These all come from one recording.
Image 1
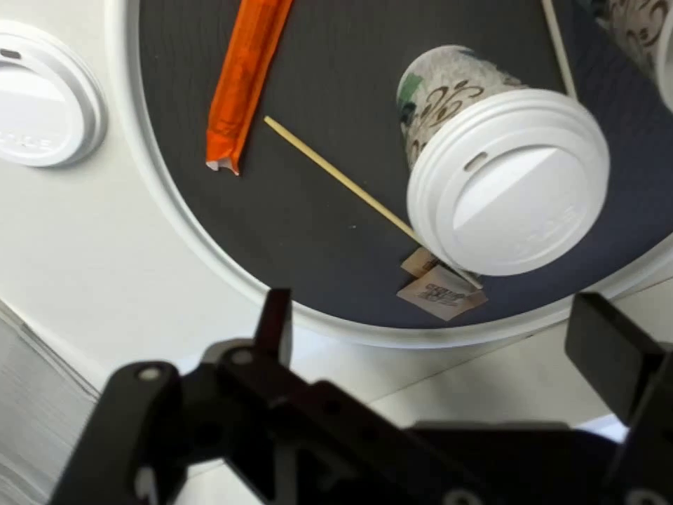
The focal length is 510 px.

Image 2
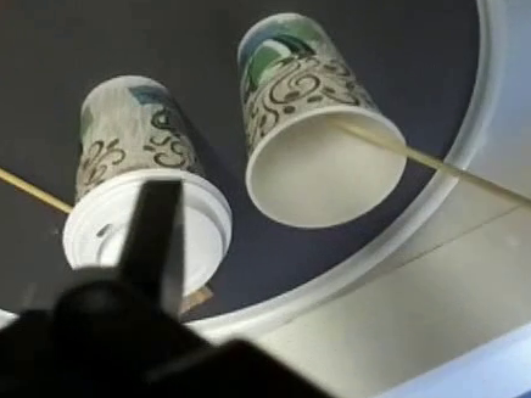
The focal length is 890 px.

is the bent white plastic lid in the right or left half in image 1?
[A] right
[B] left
[A] right

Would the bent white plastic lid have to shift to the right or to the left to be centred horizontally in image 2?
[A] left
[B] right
[B] right

